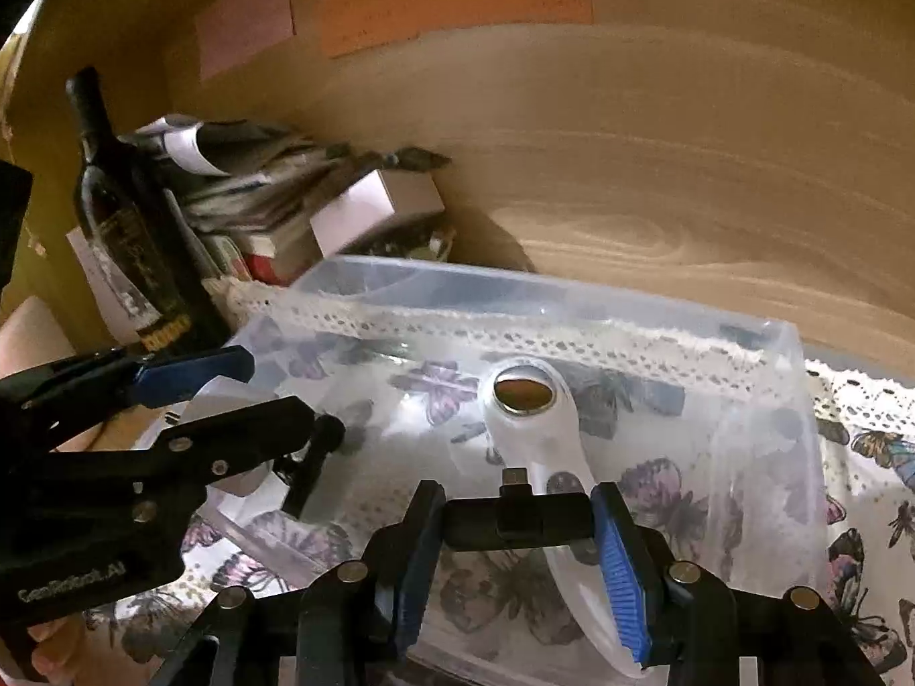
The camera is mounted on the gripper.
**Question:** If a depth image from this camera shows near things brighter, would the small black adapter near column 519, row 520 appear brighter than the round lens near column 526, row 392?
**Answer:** yes

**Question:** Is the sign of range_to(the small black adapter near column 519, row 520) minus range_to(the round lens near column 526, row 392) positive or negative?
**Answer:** negative

